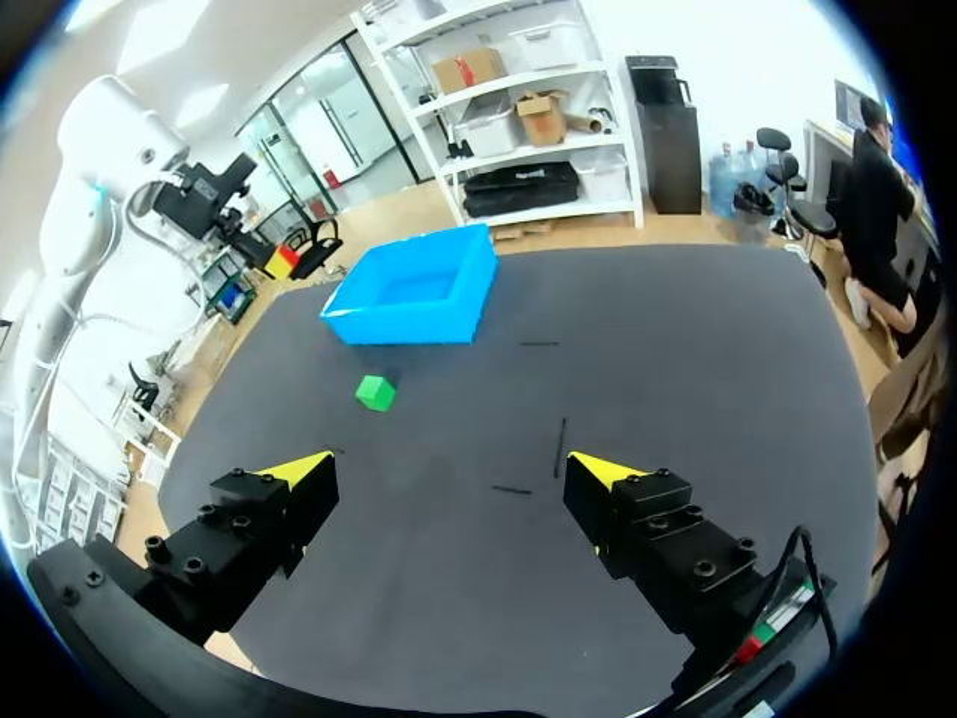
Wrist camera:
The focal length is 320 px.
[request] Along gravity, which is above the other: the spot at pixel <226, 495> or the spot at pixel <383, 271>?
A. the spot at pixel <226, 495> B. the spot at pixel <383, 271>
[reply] A
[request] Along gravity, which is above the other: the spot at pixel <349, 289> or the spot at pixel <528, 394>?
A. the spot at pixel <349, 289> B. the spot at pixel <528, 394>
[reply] A
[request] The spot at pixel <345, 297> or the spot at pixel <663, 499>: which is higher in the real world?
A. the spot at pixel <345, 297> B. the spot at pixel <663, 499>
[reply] B
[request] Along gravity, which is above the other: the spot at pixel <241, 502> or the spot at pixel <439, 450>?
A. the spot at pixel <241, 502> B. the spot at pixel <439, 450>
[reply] A
